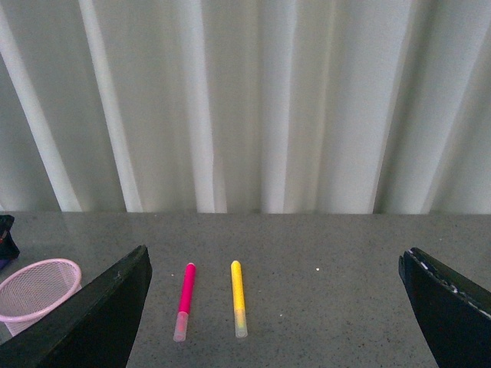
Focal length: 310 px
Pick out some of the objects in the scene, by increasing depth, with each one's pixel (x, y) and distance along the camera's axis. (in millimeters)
- pink mesh basket: [35, 290]; 377 mm
- pink marker: [179, 334]; 400 mm
- yellow marker: [240, 326]; 411 mm
- white curtain: [203, 106]; 530 mm
- black plastic object: [9, 251]; 538 mm

